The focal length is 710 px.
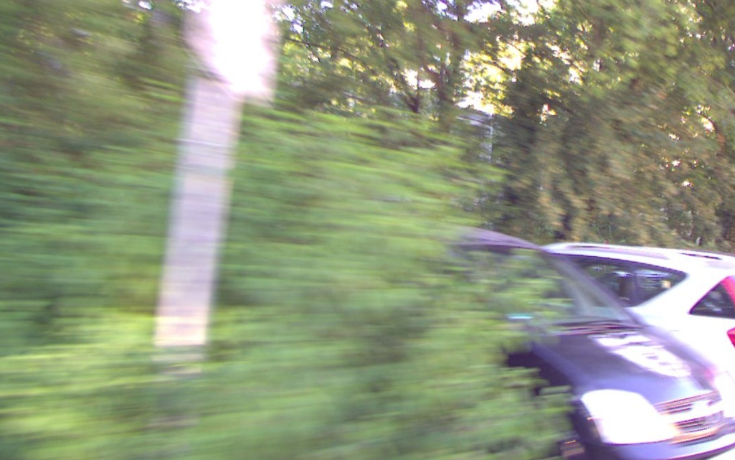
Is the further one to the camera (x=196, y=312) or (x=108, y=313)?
(x=108, y=313)

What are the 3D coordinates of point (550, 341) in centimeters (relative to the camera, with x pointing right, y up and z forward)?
(94, -55, 358)

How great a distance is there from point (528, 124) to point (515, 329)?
7780 millimetres

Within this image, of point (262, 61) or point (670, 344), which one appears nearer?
point (262, 61)

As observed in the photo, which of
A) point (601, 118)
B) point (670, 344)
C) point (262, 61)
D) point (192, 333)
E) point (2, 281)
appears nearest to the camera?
point (192, 333)

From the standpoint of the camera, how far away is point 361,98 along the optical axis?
3.40 m

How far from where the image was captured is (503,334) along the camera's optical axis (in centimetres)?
315

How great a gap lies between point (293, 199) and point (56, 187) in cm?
142

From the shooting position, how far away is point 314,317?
2.46 meters

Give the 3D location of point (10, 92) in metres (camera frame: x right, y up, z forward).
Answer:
(-2.26, 0.83, 4.75)

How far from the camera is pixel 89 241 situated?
251cm

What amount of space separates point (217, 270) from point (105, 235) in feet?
1.28

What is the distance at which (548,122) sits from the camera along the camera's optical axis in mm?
9270

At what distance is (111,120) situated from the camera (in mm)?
5197

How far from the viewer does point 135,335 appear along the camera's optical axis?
259 centimetres

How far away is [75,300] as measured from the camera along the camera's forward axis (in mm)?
2665

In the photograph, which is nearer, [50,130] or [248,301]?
[248,301]

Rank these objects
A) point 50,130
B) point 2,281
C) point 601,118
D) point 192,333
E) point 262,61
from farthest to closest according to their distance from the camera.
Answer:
point 601,118, point 50,130, point 2,281, point 262,61, point 192,333

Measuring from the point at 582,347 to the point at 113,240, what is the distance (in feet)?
8.08

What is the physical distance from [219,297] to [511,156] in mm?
7105

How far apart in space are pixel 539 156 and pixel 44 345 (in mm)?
7066

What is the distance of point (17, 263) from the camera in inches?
108

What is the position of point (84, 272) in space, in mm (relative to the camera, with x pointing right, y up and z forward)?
(-961, -141, 2492)
